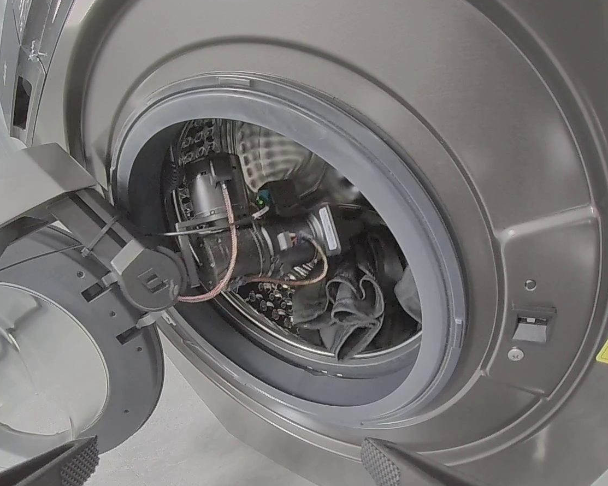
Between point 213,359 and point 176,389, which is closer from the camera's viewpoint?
point 213,359

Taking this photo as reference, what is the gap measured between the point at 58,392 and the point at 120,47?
44.5cm

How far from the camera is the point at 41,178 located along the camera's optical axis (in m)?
0.161

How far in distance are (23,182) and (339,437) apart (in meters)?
0.388

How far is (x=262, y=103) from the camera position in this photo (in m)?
0.126

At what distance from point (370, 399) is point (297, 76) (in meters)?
0.232

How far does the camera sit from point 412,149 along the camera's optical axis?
11.4 centimetres

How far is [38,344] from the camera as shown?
250mm

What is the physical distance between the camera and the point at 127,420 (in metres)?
0.330

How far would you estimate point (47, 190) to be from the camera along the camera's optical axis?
161 millimetres

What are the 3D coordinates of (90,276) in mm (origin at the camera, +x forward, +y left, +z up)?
(273, 250, -31)

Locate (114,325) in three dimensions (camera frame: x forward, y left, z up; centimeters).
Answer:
(29.5, 23.7, -10.0)

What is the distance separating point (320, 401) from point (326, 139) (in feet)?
0.819

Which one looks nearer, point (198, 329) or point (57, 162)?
point (57, 162)

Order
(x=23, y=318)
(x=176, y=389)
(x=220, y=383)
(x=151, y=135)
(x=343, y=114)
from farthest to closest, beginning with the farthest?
(x=176, y=389), (x=220, y=383), (x=23, y=318), (x=151, y=135), (x=343, y=114)

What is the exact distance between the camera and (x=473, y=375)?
14.8 cm

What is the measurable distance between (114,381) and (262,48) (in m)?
0.421

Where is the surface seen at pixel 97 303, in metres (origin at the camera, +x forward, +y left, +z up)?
(0.281, 0.251, -0.068)

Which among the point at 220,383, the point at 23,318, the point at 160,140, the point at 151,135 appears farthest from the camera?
the point at 220,383

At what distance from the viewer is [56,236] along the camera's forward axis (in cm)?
25.7

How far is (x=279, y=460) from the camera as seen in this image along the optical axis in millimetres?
457
